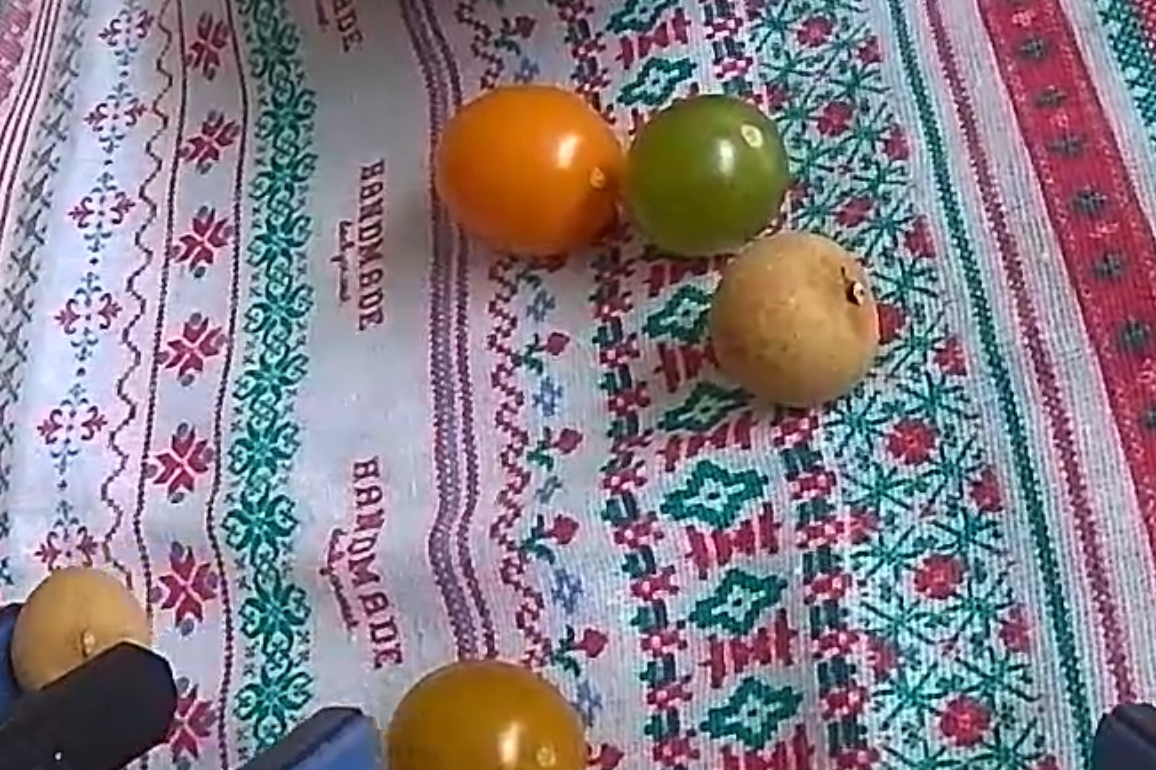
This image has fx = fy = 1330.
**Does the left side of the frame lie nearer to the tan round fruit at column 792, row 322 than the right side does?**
no

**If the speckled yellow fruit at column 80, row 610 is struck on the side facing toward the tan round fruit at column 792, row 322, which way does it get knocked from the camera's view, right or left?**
left

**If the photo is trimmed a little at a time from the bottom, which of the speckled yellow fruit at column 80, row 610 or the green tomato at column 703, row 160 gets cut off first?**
the speckled yellow fruit

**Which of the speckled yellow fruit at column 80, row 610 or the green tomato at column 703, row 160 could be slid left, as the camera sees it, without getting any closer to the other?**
the speckled yellow fruit

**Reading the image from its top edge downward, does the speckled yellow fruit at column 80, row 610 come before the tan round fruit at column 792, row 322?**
no

